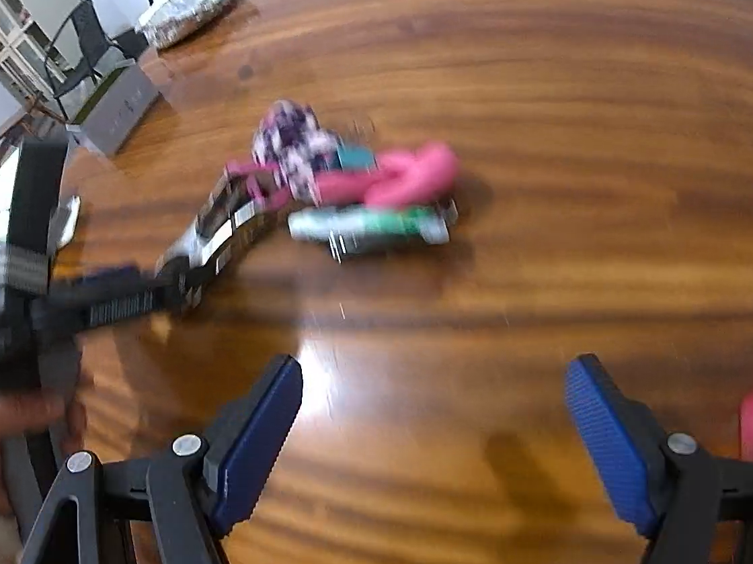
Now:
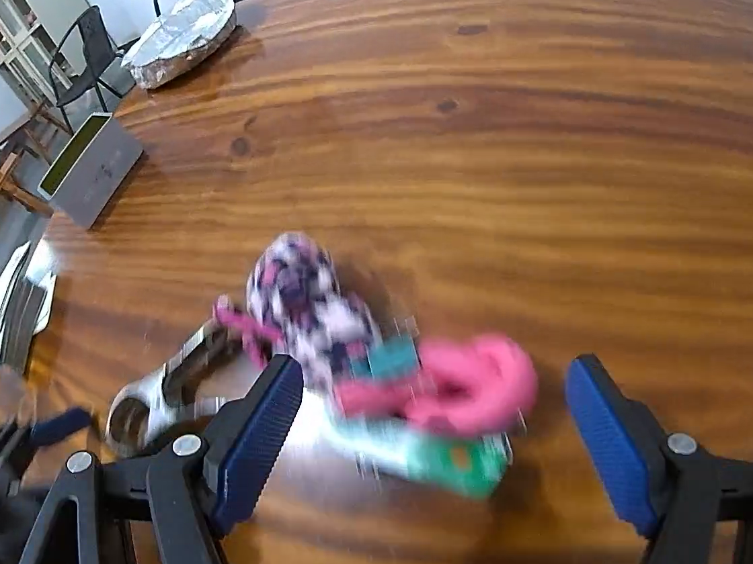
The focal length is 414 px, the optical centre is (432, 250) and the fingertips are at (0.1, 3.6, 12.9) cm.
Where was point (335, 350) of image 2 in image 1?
[316, 158]
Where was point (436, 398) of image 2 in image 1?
[386, 183]
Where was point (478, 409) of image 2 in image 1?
[414, 185]
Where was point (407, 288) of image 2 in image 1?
[373, 137]
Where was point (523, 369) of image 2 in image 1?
[447, 158]
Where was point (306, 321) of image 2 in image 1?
[296, 141]
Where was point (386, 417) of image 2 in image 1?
[351, 204]
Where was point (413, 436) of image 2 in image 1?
[370, 210]
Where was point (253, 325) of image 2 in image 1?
[257, 167]
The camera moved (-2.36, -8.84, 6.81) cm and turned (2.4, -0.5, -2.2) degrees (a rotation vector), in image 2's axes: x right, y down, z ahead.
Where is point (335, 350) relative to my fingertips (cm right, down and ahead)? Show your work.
Same point in image 1: (316, 158)
Lens distortion: small
Without the rotation = (316, 158) rotated by (-2.4, 0.5, 2.2) degrees = (324, 172)
Shift in y = 172 - 350 = -178 px
Pixels from centre = 172 - 250 = -78 px
Depth = (focal length * move down - pixels from centre * move ahead) / shift = (414 * (-8.84) - (-78) * 6.81) / (-178) = (-3659.76 - (-531.18)) / (-178) = -3128.58 / (-178) = 17.6 cm
Right of the camera: about -4.3 cm
Down from the camera: about 4.4 cm
Offset = (right, down, depth) - fingertips = (-4.3, 4.4, 17.6) - (0.1, 3.6, 12.9) = (-4.4, 0.8, 4.7) cm
If I closed now, would that point be between the fingertips? no
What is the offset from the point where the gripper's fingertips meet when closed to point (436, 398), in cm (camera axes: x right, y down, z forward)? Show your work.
Same point in image 1: (386, 183)
Lens distortion: small
Without the rotation = (386, 183) rotated by (-2.4, 0.5, 2.2) degrees = (392, 199)
Shift in y = 199 - 398 = -199 px
Pixels from centre = 199 - 250 = -51 px
Depth = (focal length * move down - pixels from centre * move ahead) / shift = (414 * (-8.84) - (-51) * 6.81) / (-199) = (-3659.76 - (-347.31)) / (-199) = -3312.45 / (-199) = 16.6 cm
Right of the camera: about 0.1 cm
Down from the camera: about 6.2 cm
Offset = (right, down, depth) - fingertips = (0.1, 6.2, 16.6) - (0.1, 3.6, 12.9) = (0.0, 2.6, 3.7) cm
If I closed now, would that point be between the fingertips? no
